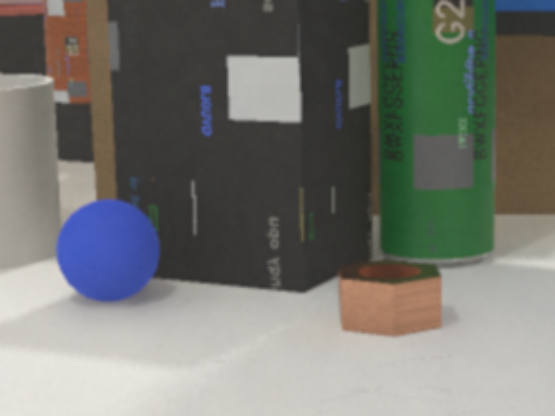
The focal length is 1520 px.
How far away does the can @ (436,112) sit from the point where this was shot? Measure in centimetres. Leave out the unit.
66.6

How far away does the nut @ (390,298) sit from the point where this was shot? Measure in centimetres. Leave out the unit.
57.0

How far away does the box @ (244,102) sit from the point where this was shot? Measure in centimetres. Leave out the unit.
64.1

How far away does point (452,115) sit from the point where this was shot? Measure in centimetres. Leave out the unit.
66.7

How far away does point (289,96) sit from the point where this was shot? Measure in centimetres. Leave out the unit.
63.0

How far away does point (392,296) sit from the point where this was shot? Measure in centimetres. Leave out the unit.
57.0

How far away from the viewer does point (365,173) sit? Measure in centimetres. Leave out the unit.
69.0

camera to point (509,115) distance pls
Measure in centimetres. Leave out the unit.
79.4

